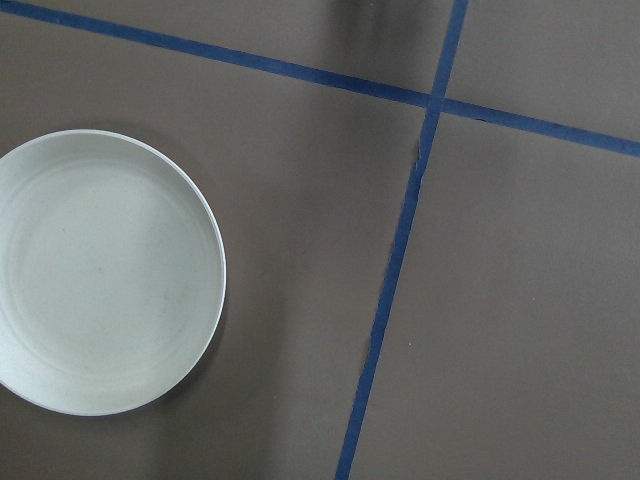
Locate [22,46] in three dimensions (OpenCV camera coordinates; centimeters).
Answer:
(-22.8, -14.7, 35.1)

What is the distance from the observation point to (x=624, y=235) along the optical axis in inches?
13.30

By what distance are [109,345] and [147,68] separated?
0.696 ft

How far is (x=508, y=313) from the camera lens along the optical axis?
1.128ft

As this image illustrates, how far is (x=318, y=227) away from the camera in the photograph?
0.35 m

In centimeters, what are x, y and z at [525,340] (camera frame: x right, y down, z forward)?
(15.2, 7.6, 34.4)

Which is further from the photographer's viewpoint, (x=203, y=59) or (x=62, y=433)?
(x=62, y=433)

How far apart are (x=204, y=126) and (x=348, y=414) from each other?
24.4 centimetres

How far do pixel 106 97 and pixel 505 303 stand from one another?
33.8cm

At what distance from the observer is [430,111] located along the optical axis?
33.9 cm

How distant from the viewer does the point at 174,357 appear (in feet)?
1.13

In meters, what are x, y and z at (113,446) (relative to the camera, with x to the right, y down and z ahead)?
(-0.165, 0.165, 0.367)

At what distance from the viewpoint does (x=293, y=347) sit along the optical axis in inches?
13.90

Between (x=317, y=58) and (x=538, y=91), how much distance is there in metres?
0.16

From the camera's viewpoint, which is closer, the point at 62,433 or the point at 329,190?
the point at 329,190

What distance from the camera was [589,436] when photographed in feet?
1.13

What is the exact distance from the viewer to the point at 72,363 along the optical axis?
0.35 metres

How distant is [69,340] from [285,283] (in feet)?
0.56

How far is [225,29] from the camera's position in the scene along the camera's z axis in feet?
1.13

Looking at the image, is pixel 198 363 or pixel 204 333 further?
pixel 198 363

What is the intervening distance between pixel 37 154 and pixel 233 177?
14.0 cm
